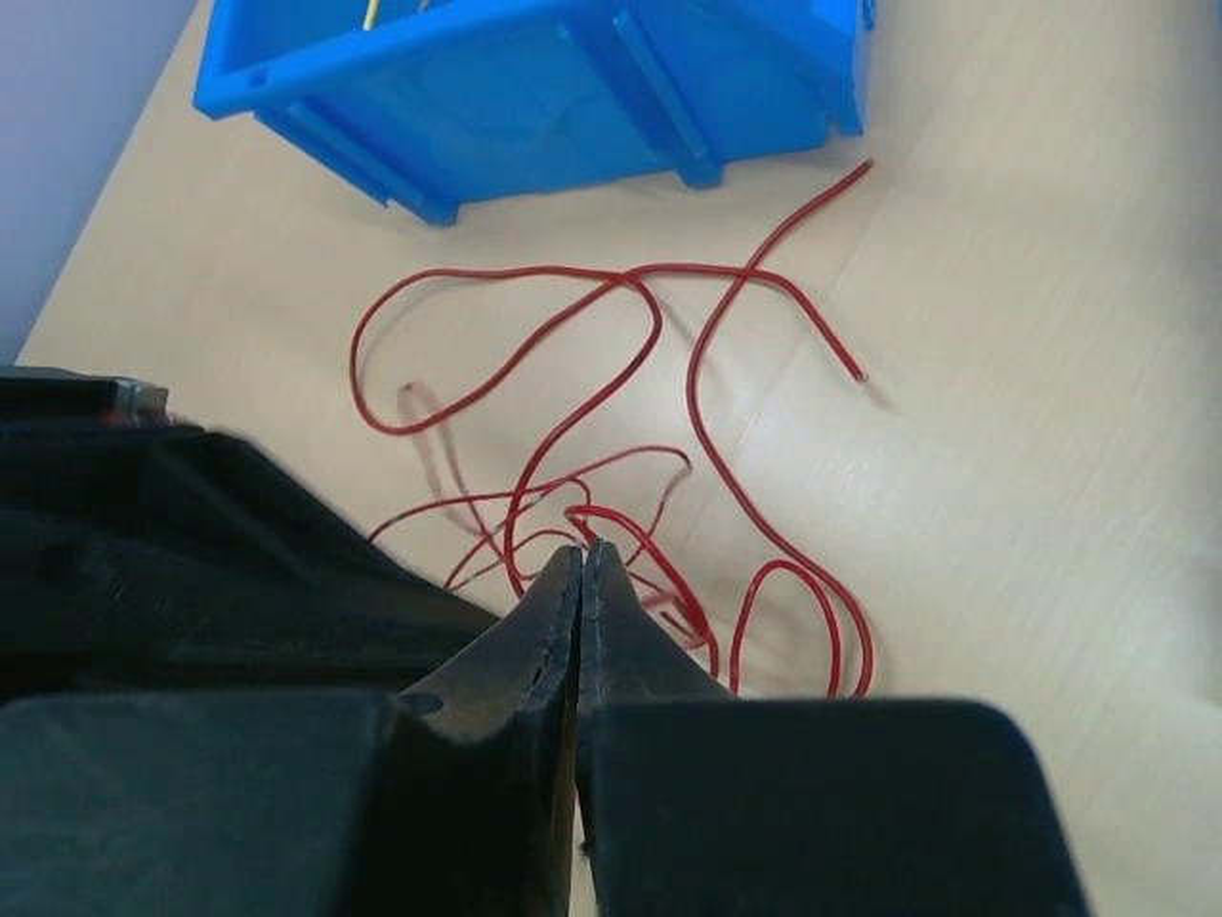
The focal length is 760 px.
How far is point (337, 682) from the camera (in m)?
0.139
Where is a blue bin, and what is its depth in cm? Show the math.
Pixel: (447, 106)
Endpoints: (203, 111), (862, 111)
Apparent span = 862 - 203 = 659 px
Real span ~ 23.7 cm
Distance = focal length * real span / apparent span = 760 * 23.7 / 659 = 27.3 cm
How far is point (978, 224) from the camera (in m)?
0.257
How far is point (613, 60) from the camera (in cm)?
23.7
